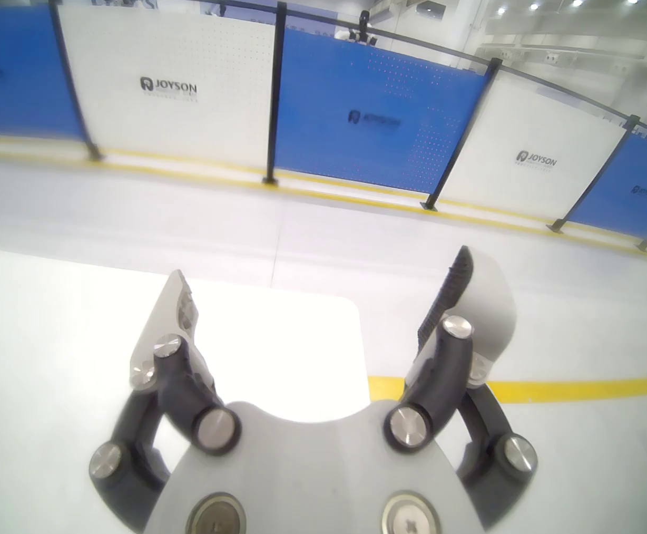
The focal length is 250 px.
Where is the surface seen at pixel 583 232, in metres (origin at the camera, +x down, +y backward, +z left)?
(-0.351, -2.459, -2.674)

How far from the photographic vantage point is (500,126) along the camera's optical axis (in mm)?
1873

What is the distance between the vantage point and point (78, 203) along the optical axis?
1514mm

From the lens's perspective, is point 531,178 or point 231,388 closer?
point 231,388

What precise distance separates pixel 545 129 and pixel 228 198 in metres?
2.53

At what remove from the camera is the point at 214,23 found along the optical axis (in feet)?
4.67

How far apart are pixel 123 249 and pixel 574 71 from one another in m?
3.33

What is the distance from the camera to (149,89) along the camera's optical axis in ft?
5.41

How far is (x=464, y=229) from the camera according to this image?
6.752 ft

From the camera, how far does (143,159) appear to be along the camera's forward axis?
1.96 metres

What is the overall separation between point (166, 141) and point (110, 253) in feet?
3.61

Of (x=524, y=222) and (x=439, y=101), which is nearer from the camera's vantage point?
(x=439, y=101)

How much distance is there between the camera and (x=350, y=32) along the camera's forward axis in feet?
4.99

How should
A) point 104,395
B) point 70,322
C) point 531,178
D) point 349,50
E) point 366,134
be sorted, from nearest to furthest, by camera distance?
point 104,395 → point 70,322 → point 349,50 → point 366,134 → point 531,178

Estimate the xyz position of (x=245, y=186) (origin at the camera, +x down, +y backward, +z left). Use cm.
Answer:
(-62.0, -193.4, 61.0)

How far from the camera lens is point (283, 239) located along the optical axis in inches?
62.69

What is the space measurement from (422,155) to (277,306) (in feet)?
6.70

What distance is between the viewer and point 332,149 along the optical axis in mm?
1967

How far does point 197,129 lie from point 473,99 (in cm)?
207.0

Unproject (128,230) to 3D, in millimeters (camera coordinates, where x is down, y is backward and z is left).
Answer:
(-210, -1421, 1139)

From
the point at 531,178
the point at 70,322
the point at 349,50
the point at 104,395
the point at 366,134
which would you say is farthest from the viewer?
the point at 531,178

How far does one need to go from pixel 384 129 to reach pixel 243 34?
3.730 feet

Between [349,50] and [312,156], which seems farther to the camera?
[312,156]
